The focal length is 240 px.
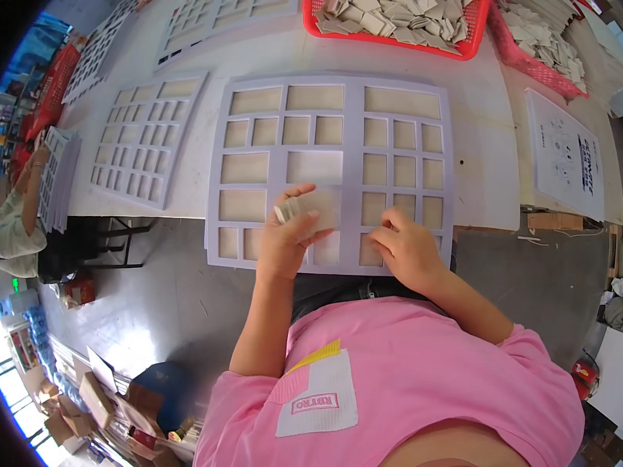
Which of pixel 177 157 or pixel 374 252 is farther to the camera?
pixel 177 157

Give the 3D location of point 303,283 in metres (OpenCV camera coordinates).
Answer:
(-0.016, 0.095, 0.454)

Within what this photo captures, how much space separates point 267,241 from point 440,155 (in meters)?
0.315

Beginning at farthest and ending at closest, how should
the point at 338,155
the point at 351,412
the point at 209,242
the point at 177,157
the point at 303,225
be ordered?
the point at 177,157, the point at 209,242, the point at 338,155, the point at 303,225, the point at 351,412

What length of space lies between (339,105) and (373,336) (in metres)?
0.360

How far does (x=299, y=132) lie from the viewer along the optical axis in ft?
1.235

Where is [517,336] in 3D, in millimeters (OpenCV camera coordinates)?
(301, 155, 231)

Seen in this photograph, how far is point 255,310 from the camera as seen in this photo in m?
0.316

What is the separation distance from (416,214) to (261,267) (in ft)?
0.827

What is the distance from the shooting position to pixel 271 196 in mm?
388

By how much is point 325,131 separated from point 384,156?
4.23 inches

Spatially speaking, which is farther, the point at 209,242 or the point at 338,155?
the point at 209,242

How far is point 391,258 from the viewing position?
12.52 inches

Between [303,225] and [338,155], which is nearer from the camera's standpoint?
[303,225]

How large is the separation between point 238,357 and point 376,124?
1.423 feet

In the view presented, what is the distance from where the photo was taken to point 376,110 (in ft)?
1.171

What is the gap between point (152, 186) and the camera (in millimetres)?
476

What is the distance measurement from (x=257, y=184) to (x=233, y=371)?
12.10 inches

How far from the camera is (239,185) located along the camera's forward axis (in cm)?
39.2

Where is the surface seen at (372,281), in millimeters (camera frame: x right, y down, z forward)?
(106, 84, 404)

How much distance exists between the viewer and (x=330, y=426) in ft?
0.493

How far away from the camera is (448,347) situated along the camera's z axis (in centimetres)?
21.2

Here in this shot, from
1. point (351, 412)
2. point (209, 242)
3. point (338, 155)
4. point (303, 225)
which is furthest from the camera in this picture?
point (209, 242)
